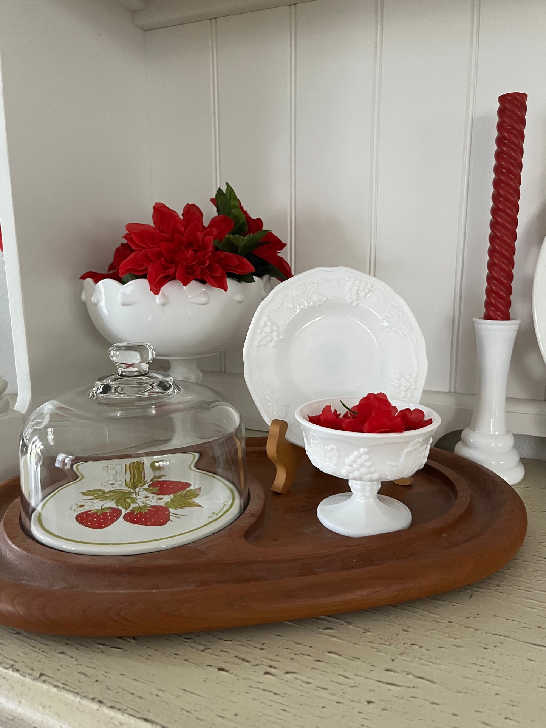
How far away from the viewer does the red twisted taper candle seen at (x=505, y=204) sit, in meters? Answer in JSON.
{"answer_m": 0.699}
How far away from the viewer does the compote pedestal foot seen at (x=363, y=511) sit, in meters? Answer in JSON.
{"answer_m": 0.590}
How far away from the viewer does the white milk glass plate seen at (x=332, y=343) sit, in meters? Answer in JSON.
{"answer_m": 0.692}
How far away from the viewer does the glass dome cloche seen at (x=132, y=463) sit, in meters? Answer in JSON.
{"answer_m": 0.609}
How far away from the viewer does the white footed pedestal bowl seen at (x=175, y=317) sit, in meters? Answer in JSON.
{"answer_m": 0.718}
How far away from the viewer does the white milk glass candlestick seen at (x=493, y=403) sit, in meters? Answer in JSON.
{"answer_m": 0.719}
